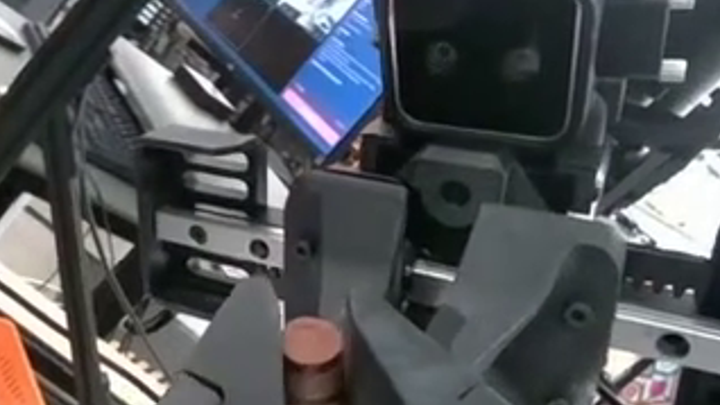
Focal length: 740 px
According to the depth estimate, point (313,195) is 21.8 cm from the camera.
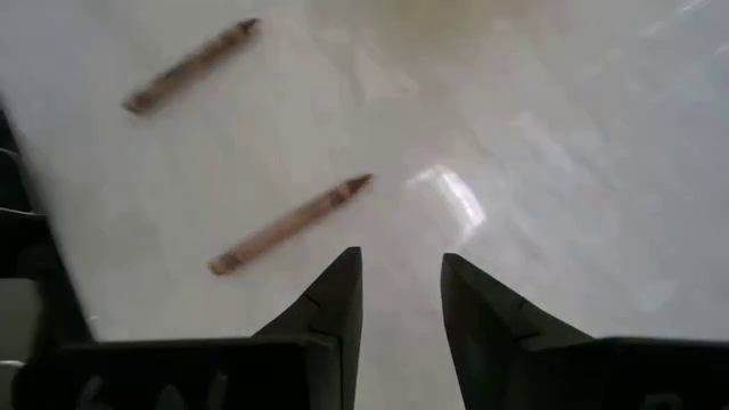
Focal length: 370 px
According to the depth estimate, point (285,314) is 6.6 cm from the camera.
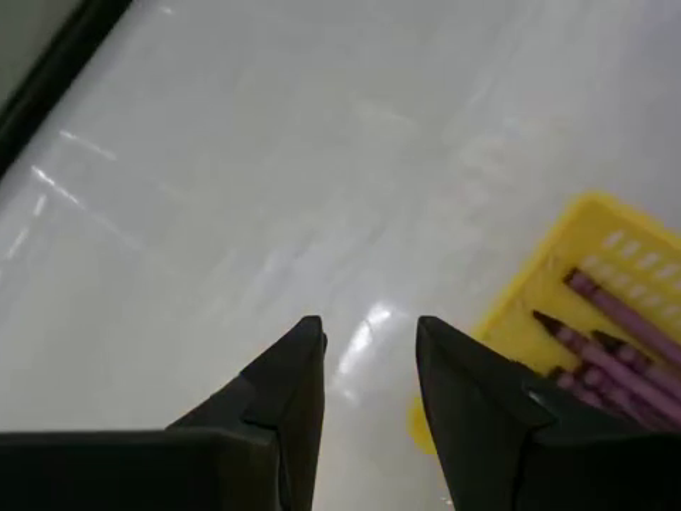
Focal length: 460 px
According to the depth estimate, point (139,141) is 29.0 cm from the camera.
